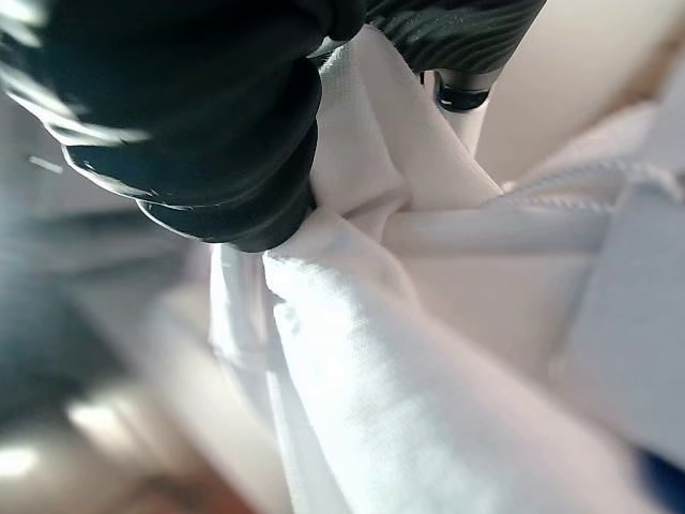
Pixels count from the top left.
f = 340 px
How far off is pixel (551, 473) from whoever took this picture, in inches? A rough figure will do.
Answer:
3 in
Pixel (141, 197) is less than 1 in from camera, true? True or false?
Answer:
False
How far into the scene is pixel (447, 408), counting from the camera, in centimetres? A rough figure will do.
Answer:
7 cm
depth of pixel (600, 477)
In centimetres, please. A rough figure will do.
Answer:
7 cm
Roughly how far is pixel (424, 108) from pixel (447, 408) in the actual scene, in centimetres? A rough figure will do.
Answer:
8 cm
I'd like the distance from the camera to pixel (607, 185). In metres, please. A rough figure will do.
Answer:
0.09 m
